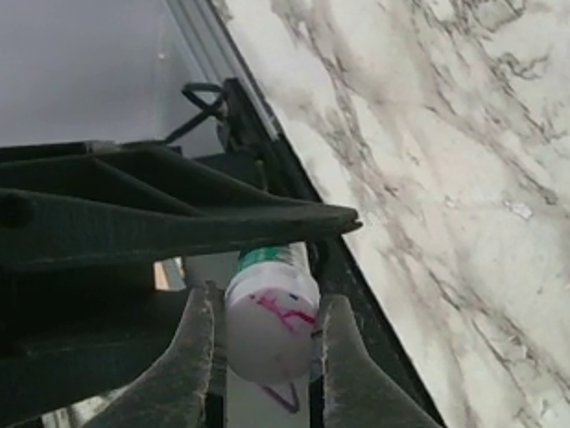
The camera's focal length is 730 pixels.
Operator: Let me know whether pixel <325, 286> is farther from the camera than 30 cm. Reply YES or NO.
Robot: YES
Operator: Let me know whether pixel <189, 327> is farther from the camera than 6 cm. Reply YES or NO.
Robot: YES
Operator: Let me know whether pixel <486, 87> is farther from the camera than 60 cm. Reply YES or NO.
Robot: NO
